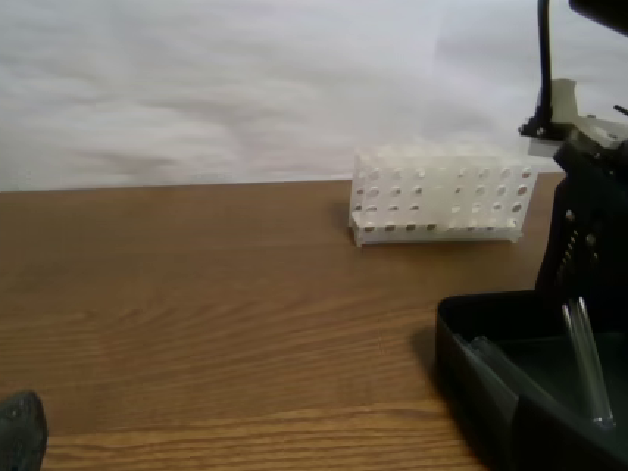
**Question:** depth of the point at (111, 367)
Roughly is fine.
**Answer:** 13 in

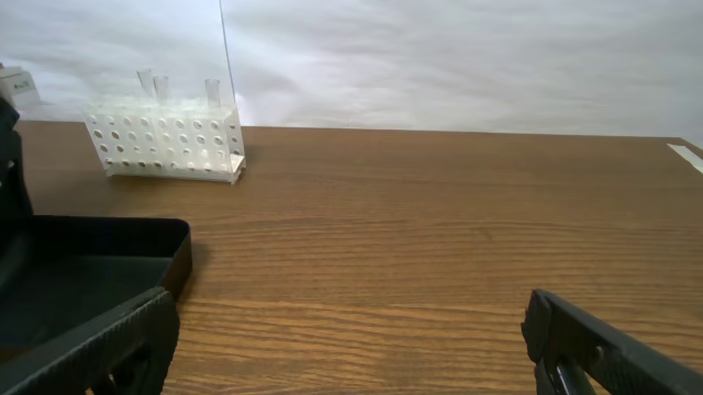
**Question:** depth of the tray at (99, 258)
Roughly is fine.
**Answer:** 14 in

